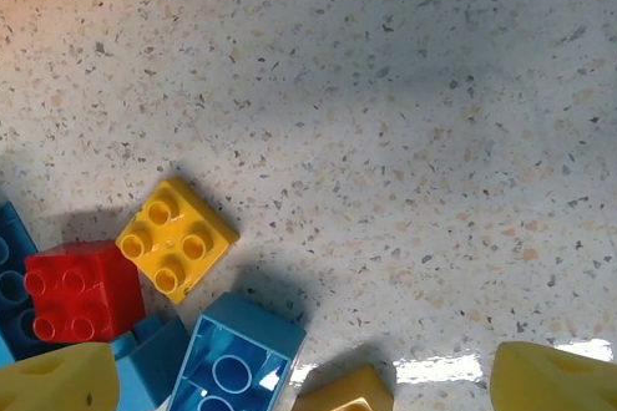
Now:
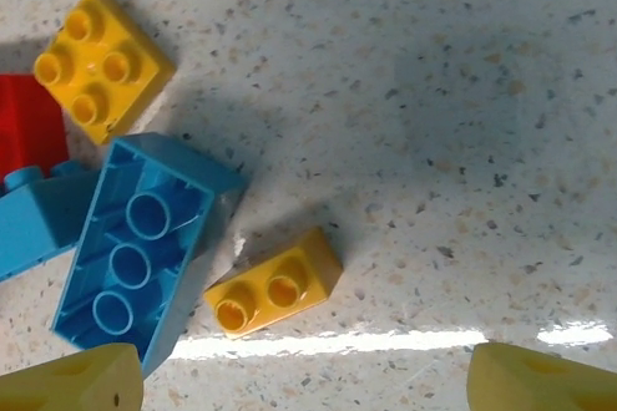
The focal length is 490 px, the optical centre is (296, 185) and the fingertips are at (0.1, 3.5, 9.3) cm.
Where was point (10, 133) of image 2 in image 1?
[103, 304]
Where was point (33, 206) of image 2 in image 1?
[133, 372]
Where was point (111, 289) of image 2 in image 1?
out of view
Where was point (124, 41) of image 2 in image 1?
[197, 222]
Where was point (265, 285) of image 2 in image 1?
out of view
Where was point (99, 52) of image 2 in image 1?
[176, 232]
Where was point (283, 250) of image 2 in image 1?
[346, 395]
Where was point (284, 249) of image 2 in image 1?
[346, 392]
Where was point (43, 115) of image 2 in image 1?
[125, 279]
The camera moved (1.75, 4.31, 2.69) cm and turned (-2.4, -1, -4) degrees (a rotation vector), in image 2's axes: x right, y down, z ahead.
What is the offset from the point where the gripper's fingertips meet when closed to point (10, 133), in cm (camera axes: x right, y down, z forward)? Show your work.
In image 1: (103, 304)
Lens distortion: small
Without the rotation = (103, 304) rotated by (2.4, 1, 4) degrees = (107, 269)
Shift in y = 269 - 133 = 136 px
Pixels from centre = 269 - 185 = 84 px
Depth = (focal length * move down - pixels from centre * move ahead) / shift = (490 * 4.31 - 84 * 2.69) / 136 = (2111.9 - 225.96) / 136 = 1885.94 / 136 = 13.9 cm
Right of the camera = (x - centre x) * depth / focal length = (10 - 296) * 13.9 / 490 = -8.1 cm
Down from the camera = (y - centre y) * depth / focal length = (133 - 185) * 13.9 / 490 = -1.5 cm
Offset = (right, down, depth) - fingertips = (-8.1, -1.5, 13.9) - (0.1, 3.5, 9.3) = (-8.2, -5.0, 4.6) cm
If I closed now, would that point be between the fingertips? no
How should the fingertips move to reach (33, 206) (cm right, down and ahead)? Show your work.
In image 1: (133, 372)
Lens distortion: small
Without the rotation = (133, 372) rotated by (2.4, 1, 4) degrees = (133, 337)
Shift in y = 337 - 206 = 131 px
Pixels from centre = 337 - 185 = 152 px
Depth = (focal length * move down - pixels from centre * move ahead) / shift = (490 * 4.31 - 152 * 2.69) / 131 = (2111.9 - 408.88) / 131 = 1703.02 / 131 = 13.0 cm
Right of the camera = (x - centre x) * depth / focal length = (33 - 296) * 13.0 / 490 = -7.0 cm
Down from the camera = (y - centre y) * depth / focal length = (206 - 185) * 13.0 / 490 = 0.6 cm
Offset = (right, down, depth) - fingertips = (-7.0, 0.6, 13.0) - (0.1, 3.5, 9.3) = (-7.1, -2.9, 3.7) cm
If I closed now, would that point be between the fingertips? no
